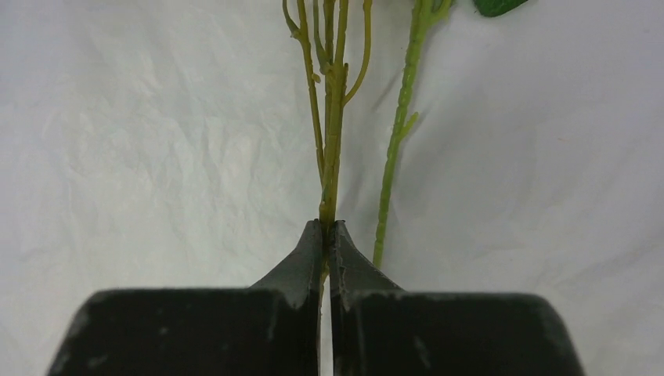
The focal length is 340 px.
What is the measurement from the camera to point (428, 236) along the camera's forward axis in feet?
0.568

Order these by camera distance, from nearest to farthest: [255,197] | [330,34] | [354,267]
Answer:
1. [354,267]
2. [330,34]
3. [255,197]

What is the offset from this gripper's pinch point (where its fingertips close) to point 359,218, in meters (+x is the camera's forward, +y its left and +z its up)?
(0.024, -0.016, 0.002)

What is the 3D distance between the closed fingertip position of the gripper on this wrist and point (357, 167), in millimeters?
38

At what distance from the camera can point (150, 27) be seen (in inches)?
6.47

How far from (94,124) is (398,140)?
0.508ft

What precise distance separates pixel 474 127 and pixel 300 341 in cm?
14.7

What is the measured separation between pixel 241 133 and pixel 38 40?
0.362ft

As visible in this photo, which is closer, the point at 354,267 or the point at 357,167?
the point at 354,267

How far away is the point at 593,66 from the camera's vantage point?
158mm

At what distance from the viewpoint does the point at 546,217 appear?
16.8cm

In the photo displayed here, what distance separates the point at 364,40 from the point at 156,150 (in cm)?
11.8

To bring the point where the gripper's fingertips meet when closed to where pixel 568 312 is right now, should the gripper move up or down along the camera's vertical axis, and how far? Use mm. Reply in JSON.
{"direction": "down", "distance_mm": 47}

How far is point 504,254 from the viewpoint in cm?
17.2

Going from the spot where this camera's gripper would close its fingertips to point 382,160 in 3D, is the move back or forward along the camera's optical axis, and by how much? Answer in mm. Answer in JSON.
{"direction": "forward", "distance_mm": 20}

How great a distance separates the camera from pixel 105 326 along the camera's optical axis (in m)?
0.032

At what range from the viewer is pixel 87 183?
0.177m

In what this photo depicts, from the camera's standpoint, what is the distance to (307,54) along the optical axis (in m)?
0.161

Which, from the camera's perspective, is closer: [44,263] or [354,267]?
[354,267]

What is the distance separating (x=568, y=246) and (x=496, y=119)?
0.074 m

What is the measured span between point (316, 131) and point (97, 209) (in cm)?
12.4

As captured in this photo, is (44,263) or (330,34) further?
(44,263)

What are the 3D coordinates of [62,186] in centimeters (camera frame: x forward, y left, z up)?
(17.7, 14.2, 0.1)

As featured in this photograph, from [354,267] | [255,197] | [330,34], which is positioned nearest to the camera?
[354,267]

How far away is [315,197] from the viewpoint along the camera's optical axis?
17.4 cm

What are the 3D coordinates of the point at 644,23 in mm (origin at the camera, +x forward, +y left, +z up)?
(154, -143, 76)

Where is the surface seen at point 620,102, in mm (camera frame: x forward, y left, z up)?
(159, -138, 41)
